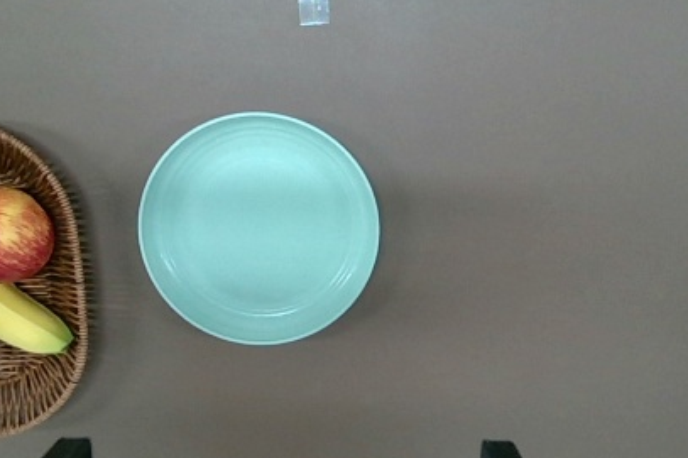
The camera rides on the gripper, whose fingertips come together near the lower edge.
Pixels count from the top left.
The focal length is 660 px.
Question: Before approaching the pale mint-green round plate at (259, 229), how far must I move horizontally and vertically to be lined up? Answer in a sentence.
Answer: Adjust 5.1 cm to the left and 0.8 cm up.

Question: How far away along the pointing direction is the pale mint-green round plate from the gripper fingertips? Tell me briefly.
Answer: 40.0 cm.

